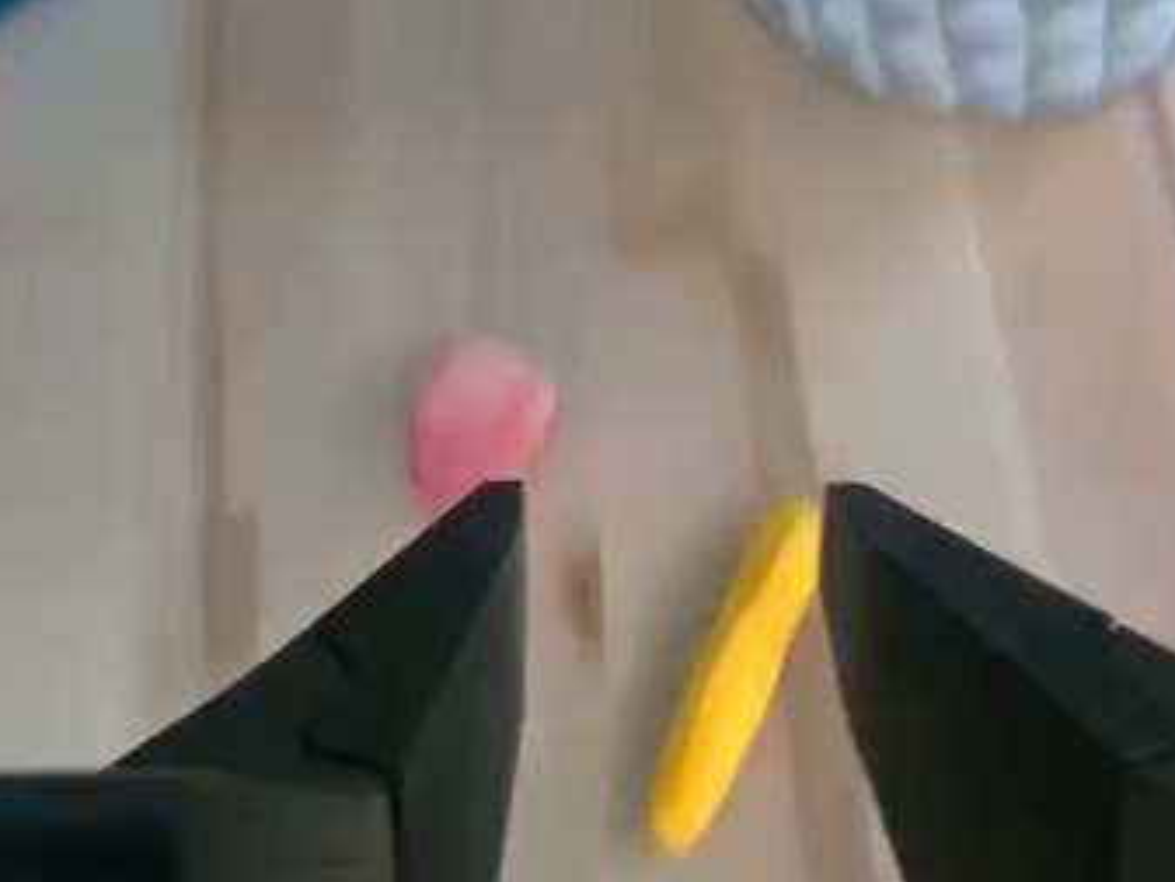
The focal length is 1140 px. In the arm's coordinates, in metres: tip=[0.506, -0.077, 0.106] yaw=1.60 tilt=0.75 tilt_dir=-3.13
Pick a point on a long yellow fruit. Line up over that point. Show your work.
Long yellow fruit: at (744, 657)
Going straight down, the gripper lands at: (636, 656)
Error right in the picture ~ 0.019 m
Error up in the picture ~ -0.002 m
Picture right, in the arm's axes = (cos(yaw), sin(yaw)) = (cos(1.60), sin(1.60)) = (-0.029, 1.000)
Picture up, in the arm's axes = (-sin(yaw), cos(yaw)) = (-1.000, -0.029)
Move = error right * picture right + error up * picture up = 0.019 * (-0.029, 1.000) + (-0.002) * (-1.000, -0.029) = (0.001, 0.019) m
Goal = tip + move = (0.506, -0.077) + (0.001, 0.019) = (0.507, -0.058) m
Length of the move = sqrt(0.001**2 + 0.019**2) = 0.019 m
Already lined up (within 0.02 m)? 0.019 < 0.02, so yes
